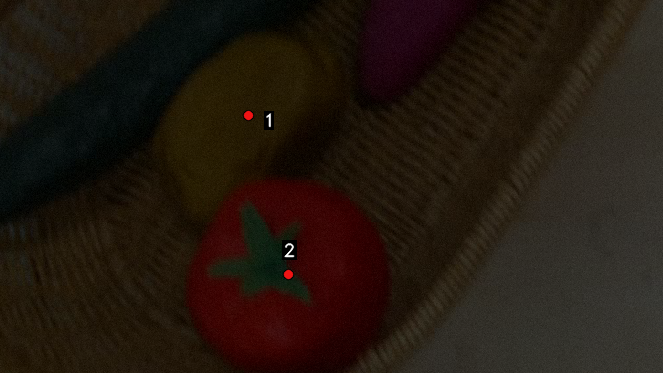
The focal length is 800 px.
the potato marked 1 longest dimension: 80 mm
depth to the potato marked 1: 299 mm
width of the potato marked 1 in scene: 46 mm
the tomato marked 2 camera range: 276 mm
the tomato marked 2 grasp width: 72 mm
